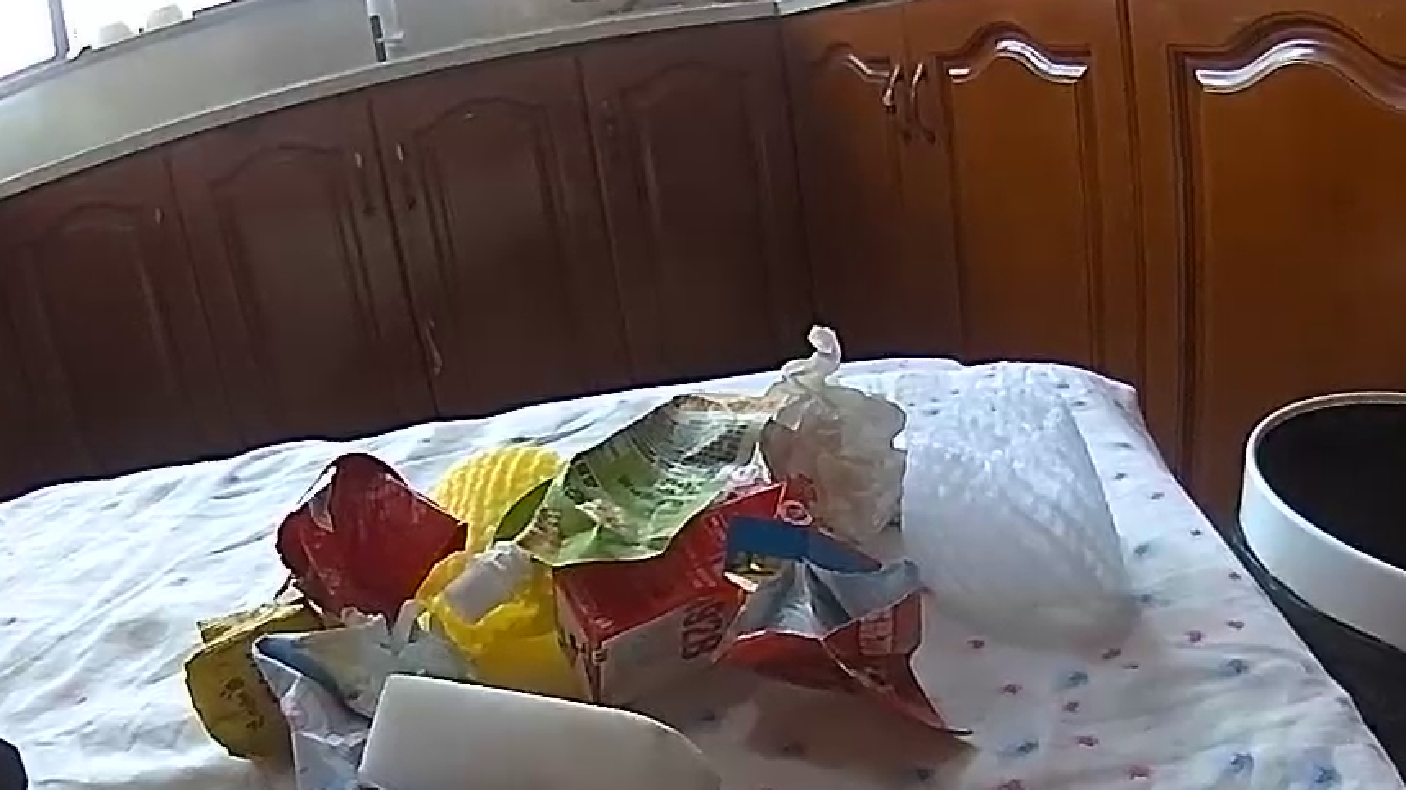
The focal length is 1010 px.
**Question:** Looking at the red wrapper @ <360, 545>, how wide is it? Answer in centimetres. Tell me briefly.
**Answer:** About 4.6 centimetres, judging by the image.

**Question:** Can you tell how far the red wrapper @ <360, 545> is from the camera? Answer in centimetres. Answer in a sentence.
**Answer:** The camera is 31.3 centimetres from the red wrapper @ <360, 545>.

